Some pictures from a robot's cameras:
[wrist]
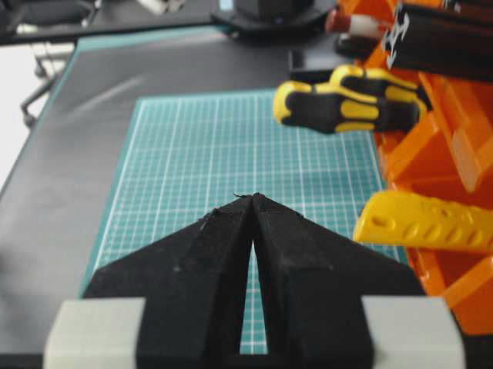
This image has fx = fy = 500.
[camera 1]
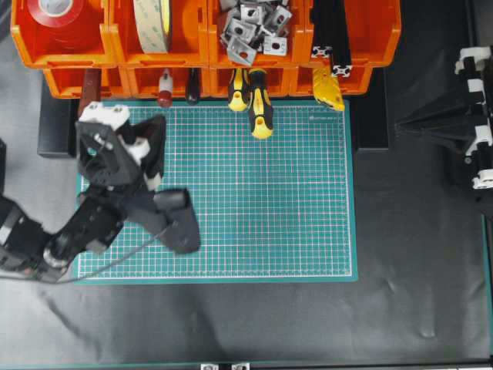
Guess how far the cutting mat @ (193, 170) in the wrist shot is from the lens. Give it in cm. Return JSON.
{"value_cm": 54.7}
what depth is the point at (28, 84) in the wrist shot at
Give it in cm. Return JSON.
{"value_cm": 207.4}
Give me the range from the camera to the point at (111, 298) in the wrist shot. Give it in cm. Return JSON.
{"value_cm": 7.3}
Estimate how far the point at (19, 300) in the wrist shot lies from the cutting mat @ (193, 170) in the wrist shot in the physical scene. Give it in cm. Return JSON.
{"value_cm": 21.3}
